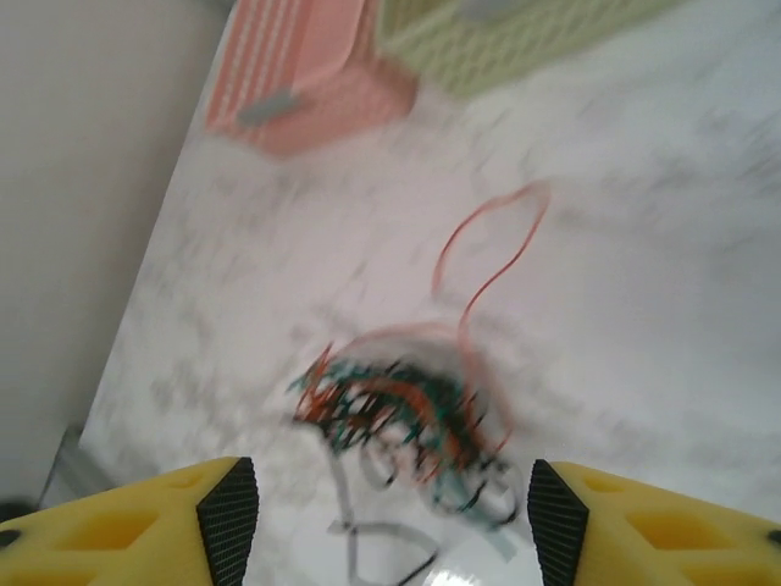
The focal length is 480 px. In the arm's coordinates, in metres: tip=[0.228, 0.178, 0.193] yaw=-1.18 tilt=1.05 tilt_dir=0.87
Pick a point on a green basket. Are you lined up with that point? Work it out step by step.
Green basket: at (467, 54)
Going straight down, the gripper lands at: (640, 499)
Gap right in the image ≈ -0.040 m
Gap up in the image ≈ 0.271 m
Image right, in the arm's axes = (cos(yaw), sin(yaw)) = (cos(-1.18), sin(-1.18)) = (0.381, -0.925)
Image up, in the arm's axes = (-sin(yaw), cos(yaw)) = (0.925, 0.381)
Move = gap right × image right + gap up × image up = -0.040 × (0.381, -0.925) + 0.271 × (0.925, 0.381) = (0.235, 0.140) m
Target = tip + move = (0.228, 0.178) + (0.235, 0.140) = (0.463, 0.318) m
Length of the move = √(0.235² + 0.140²) = 0.274 m
Lined up (within 0.02 m)? 0.274 ≥ 0.02, so no
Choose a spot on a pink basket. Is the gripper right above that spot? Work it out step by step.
Pink basket: at (305, 82)
Going straight down, the gripper lands at: (640, 499)
Gap right in the image ≈ -0.158 m
Gap up in the image ≈ 0.293 m
Image right, in the arm's axes = (cos(yaw), sin(yaw)) = (cos(-1.18), sin(-1.18)) = (0.381, -0.925)
Image up, in the arm's axes = (-sin(yaw), cos(yaw)) = (0.925, 0.381)
Move = gap right × image right + gap up × image up = -0.158 × (0.381, -0.925) + 0.293 × (0.925, 0.381) = (0.211, 0.258) m
Target = tip + move = (0.228, 0.178) + (0.211, 0.258) = (0.439, 0.436) m
Length of the move = √(0.211² + 0.258²) = 0.333 m
Lined up (within 0.02 m)? 0.333 ≥ 0.02, so no
